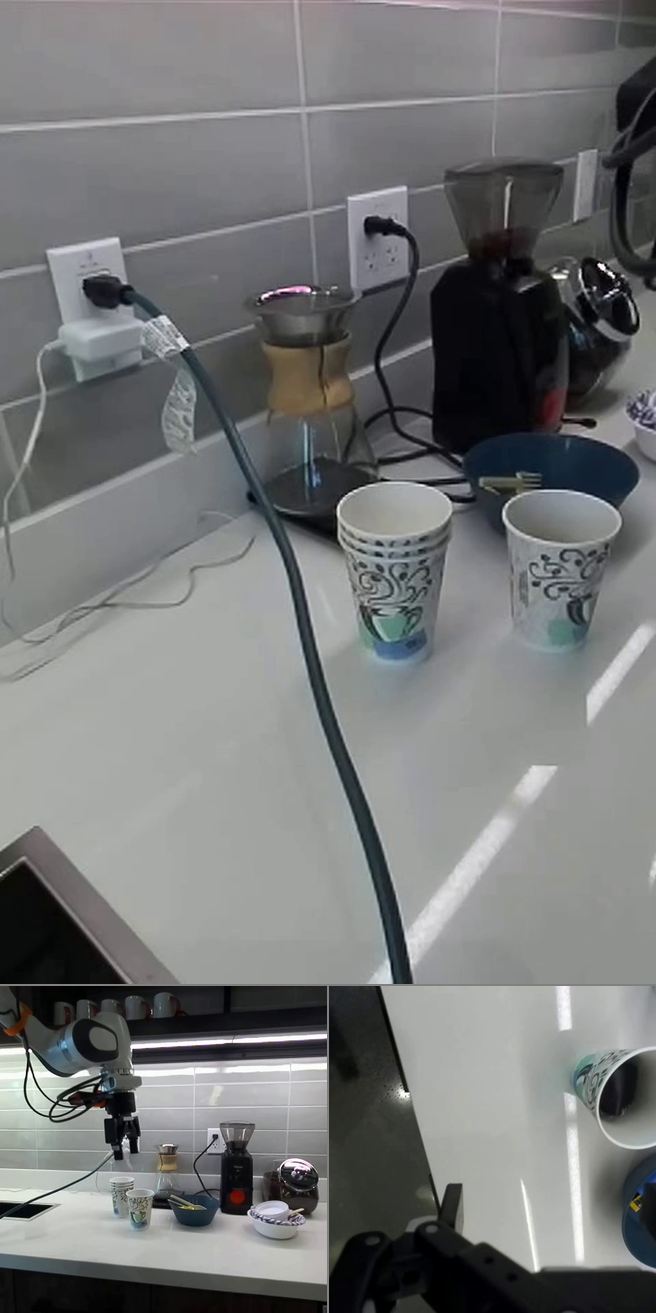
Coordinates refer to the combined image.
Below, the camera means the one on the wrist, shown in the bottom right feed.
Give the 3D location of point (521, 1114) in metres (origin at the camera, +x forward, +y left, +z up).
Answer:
(0.396, -0.035, 0.041)

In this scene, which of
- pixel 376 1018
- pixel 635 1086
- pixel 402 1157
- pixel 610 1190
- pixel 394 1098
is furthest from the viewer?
pixel 402 1157

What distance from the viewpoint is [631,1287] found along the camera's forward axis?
89mm

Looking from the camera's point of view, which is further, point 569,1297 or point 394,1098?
point 394,1098

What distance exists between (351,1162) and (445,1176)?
100.6 centimetres

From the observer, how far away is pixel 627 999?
0.356m

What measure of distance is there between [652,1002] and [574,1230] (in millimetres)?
304

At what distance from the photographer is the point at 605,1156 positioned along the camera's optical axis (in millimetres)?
432

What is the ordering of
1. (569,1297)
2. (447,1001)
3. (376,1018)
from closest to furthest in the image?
(569,1297)
(447,1001)
(376,1018)

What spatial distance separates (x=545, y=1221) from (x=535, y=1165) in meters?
0.091

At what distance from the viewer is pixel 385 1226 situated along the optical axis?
1.447m

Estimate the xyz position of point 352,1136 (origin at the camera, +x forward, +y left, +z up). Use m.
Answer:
(1.255, 0.529, 0.049)

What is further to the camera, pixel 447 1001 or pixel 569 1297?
pixel 447 1001

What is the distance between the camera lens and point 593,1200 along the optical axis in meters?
0.459

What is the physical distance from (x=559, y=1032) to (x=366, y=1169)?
113.4 centimetres

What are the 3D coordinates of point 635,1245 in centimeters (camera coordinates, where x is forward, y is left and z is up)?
(43.4, -18.7, -12.5)

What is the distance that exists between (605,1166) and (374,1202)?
115.8cm

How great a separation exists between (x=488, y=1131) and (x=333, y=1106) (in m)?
0.992

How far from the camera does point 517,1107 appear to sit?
392mm

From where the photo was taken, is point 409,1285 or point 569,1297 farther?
point 409,1285

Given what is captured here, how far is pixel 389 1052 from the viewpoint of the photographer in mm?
1152

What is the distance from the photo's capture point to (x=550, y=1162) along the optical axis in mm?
427

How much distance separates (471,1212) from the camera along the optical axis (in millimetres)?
447
